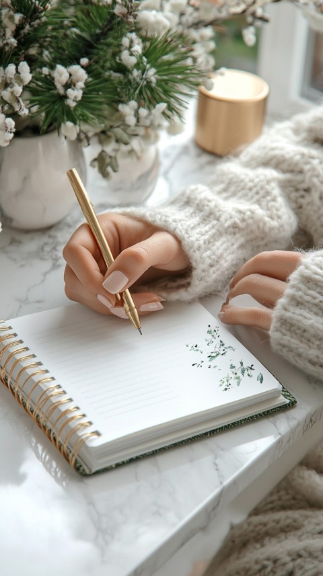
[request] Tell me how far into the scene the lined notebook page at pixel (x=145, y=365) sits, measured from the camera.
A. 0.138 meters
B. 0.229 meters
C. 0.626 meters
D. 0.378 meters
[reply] C. 0.626 meters
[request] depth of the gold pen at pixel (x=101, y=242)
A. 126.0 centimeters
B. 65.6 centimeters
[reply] B. 65.6 centimeters
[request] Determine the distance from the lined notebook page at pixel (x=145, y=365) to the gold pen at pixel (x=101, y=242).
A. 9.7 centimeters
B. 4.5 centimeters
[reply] A. 9.7 centimeters
